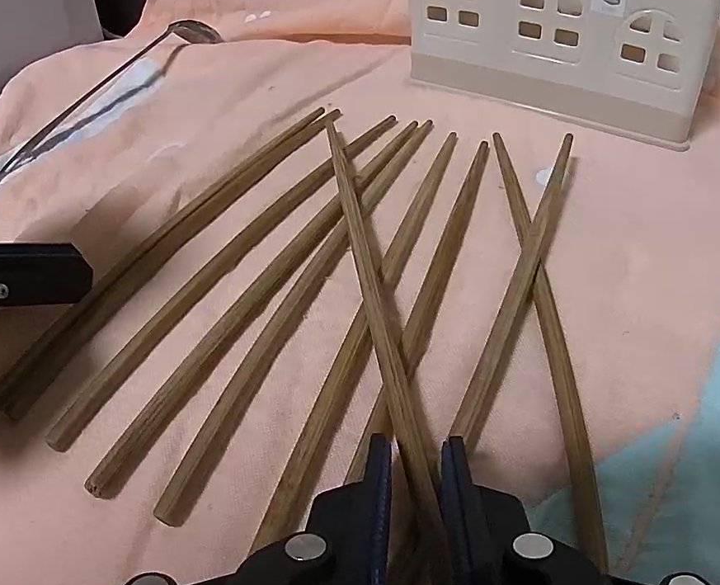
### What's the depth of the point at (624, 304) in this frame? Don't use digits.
Seventeen centimetres.

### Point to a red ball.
Not in the image.

